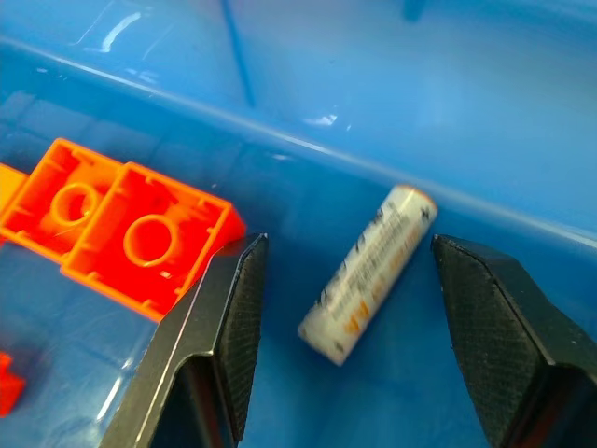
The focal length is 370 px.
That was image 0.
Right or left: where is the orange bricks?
left
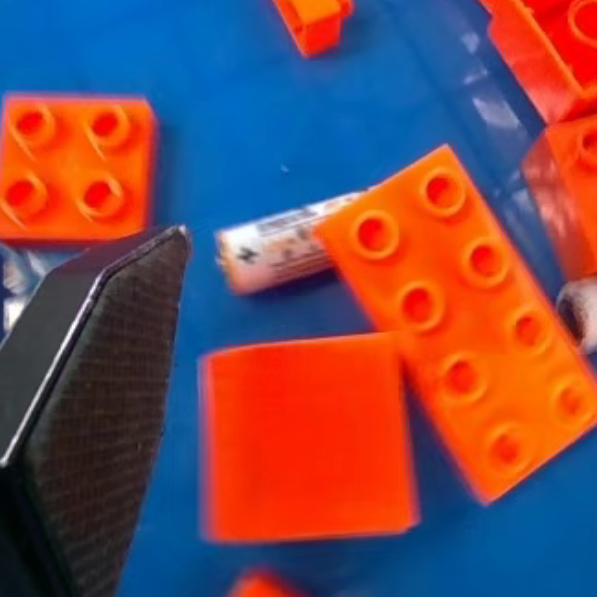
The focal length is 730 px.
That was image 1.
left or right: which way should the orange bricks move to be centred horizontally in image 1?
left
